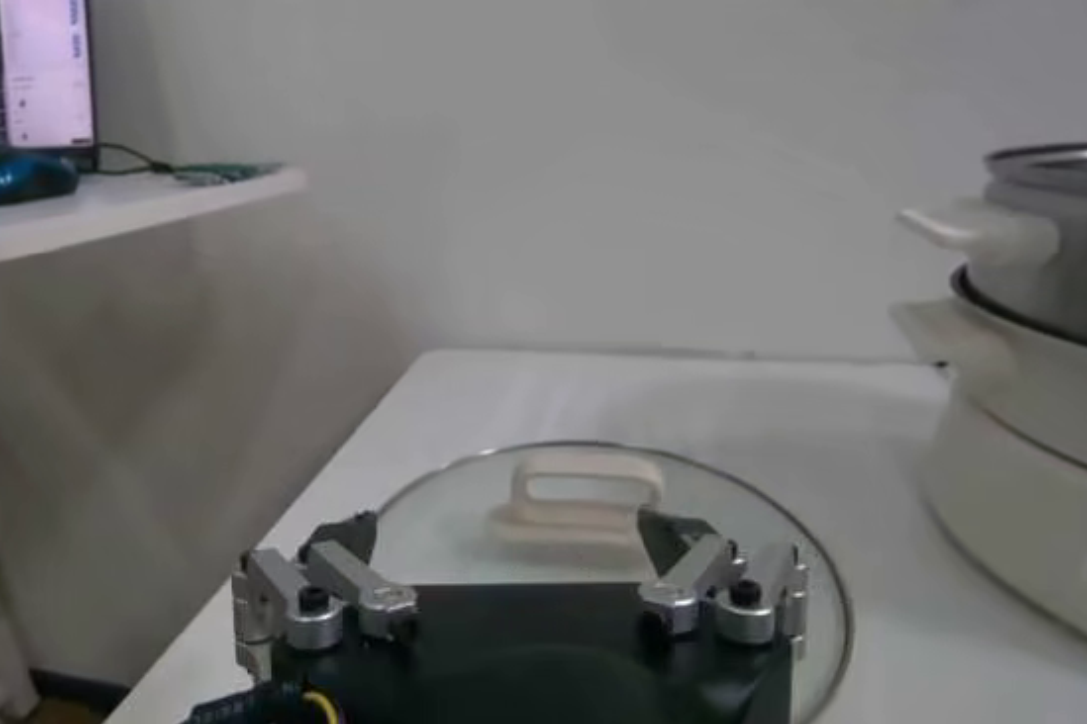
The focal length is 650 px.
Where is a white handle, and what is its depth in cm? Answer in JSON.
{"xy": [998, 236], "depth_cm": 30.6}
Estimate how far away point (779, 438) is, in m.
0.525
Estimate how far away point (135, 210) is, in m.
0.408
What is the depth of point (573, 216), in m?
0.683
